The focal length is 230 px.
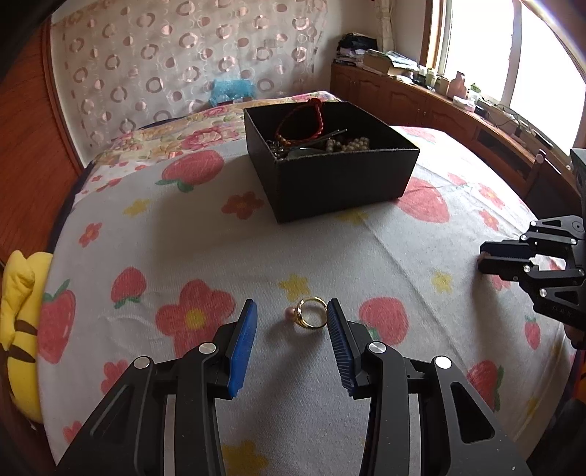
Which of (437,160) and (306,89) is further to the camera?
(306,89)

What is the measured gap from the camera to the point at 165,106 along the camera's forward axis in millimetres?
1378

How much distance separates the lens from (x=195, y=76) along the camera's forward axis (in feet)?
4.29

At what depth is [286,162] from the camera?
130 mm

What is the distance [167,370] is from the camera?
0.214ft

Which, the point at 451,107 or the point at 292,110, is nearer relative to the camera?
the point at 292,110

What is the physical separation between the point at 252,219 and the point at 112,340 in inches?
5.69

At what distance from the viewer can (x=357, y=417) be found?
93 millimetres

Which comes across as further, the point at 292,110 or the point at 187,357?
the point at 292,110

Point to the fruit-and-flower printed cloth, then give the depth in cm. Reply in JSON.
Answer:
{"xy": [205, 234], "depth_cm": 16.7}

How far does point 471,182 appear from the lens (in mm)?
238

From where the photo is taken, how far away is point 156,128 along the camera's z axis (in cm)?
95.4

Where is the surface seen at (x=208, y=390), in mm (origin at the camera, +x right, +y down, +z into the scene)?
(-29, 49, 63)

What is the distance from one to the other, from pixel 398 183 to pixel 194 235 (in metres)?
0.18

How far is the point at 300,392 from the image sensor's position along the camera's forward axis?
0.10 metres

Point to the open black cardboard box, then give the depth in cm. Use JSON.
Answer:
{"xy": [330, 172], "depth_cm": 14.8}

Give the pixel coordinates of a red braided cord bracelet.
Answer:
(306, 119)

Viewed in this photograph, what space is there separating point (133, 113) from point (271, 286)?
2.08 m

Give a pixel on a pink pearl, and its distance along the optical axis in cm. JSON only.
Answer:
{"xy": [308, 313], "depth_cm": 13.2}

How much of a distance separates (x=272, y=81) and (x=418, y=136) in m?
1.85

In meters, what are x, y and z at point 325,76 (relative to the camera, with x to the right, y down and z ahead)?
(0.319, -1.676, 1.698)
